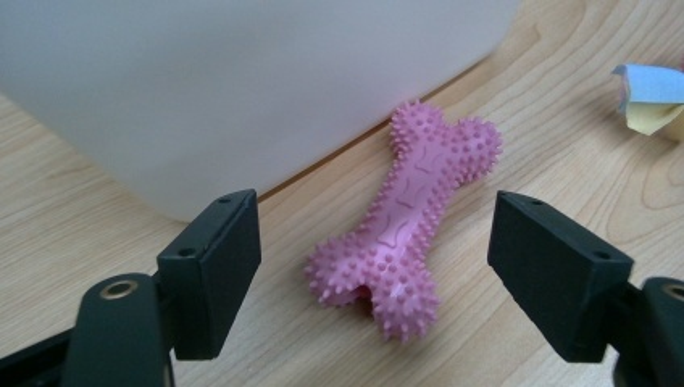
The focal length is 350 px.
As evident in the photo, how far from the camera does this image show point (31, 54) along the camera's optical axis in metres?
0.087

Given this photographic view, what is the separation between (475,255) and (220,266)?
0.132 m

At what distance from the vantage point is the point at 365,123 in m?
0.191

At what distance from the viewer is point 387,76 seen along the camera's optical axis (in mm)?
174

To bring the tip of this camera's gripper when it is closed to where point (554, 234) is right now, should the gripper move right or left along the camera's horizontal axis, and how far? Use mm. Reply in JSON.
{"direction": "right", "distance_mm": 37}

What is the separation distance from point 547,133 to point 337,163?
0.406 ft

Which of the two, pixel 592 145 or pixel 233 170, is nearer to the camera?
pixel 233 170

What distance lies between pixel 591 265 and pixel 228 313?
77mm

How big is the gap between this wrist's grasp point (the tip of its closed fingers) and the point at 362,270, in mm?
37

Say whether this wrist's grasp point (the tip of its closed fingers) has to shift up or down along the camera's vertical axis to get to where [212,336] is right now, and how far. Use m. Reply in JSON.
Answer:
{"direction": "down", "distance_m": 0.022}

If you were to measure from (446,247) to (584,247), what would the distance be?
10.4 cm

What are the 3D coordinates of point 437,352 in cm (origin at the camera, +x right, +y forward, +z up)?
(4.1, 15.1, -6.9)

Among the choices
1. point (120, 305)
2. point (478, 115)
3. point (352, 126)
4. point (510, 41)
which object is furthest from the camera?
point (510, 41)

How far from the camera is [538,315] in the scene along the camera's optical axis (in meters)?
0.083

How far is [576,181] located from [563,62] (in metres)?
0.095

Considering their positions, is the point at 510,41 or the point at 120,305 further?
the point at 510,41

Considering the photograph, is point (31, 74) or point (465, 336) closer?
point (31, 74)

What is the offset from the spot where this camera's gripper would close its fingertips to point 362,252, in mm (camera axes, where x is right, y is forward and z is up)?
(-1, 31, -17)

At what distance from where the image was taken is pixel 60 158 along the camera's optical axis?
0.220 metres

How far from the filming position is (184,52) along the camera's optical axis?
0.105 metres

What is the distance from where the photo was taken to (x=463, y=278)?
0.166m

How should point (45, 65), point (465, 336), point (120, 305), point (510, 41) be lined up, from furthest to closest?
point (510, 41) > point (465, 336) > point (45, 65) > point (120, 305)

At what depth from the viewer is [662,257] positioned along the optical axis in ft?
0.534

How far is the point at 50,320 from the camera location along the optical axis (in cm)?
16.9

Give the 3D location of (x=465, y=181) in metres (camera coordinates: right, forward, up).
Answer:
(0.063, 0.178, 0.006)

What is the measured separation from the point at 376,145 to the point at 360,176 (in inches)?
0.92

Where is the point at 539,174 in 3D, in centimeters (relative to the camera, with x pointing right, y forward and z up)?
(10.8, 19.0, 1.0)
